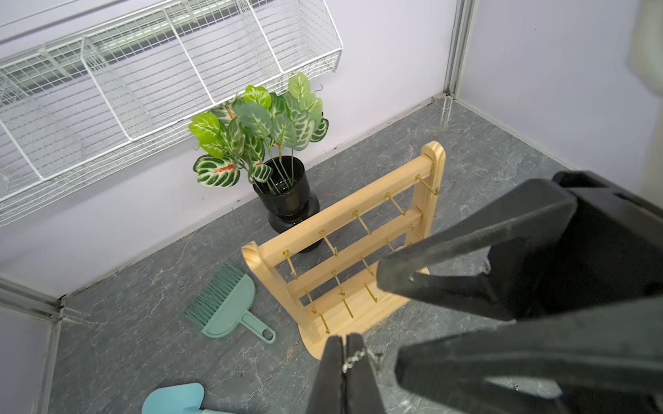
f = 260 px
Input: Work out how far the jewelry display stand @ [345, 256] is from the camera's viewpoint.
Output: 334 millimeters
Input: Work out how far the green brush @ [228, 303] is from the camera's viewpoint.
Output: 516 millimeters
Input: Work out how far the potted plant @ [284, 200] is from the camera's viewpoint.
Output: 430 millimeters
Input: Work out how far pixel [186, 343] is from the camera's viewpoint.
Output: 493 millimeters
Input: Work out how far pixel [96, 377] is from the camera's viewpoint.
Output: 487 millimeters
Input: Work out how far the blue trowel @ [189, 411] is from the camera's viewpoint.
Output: 420 millimeters
